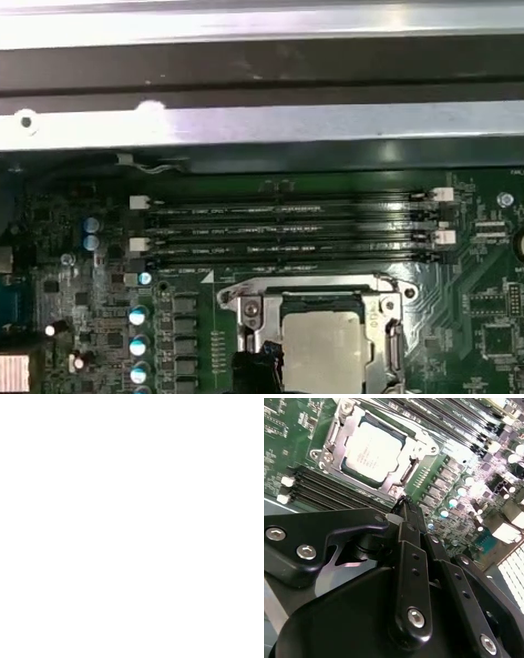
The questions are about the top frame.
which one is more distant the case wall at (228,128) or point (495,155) Point (495,155).
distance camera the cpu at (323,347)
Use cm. 22.2 cm.
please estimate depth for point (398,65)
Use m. 0.081 m.
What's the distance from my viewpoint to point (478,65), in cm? 8.2 cm.
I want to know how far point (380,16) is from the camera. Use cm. 26.2 cm.
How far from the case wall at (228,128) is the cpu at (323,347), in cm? 17.1 cm.
